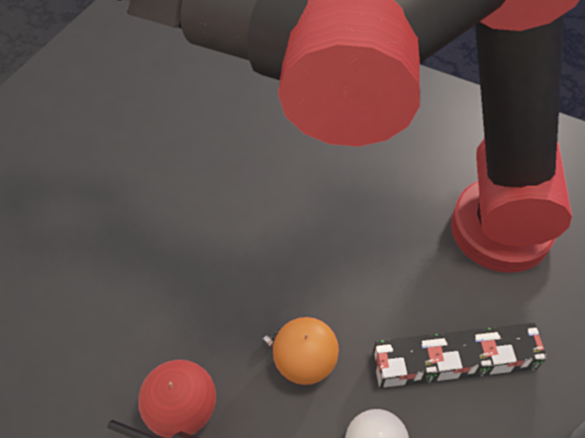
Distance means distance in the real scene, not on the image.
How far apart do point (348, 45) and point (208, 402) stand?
0.417 metres

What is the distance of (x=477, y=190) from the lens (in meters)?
0.847

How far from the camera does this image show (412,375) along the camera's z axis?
70.8cm

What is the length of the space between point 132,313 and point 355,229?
0.995 feet

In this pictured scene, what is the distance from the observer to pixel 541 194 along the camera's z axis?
70.2 cm

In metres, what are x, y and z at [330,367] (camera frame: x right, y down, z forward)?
(0.041, 0.162, 0.704)

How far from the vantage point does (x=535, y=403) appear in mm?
721

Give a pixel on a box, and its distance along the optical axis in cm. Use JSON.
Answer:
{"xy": [457, 355], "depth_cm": 71.5}

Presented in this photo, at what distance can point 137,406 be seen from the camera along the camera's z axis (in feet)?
2.383

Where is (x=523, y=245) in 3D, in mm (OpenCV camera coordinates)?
(284, 33, 778)

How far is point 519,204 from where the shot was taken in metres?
0.710

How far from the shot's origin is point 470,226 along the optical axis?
81.5 centimetres

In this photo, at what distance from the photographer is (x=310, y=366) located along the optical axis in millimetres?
690

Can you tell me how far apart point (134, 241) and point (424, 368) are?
1.320 feet

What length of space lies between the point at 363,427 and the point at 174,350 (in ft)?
0.805

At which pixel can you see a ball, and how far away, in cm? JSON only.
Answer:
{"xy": [376, 435], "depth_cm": 63.9}
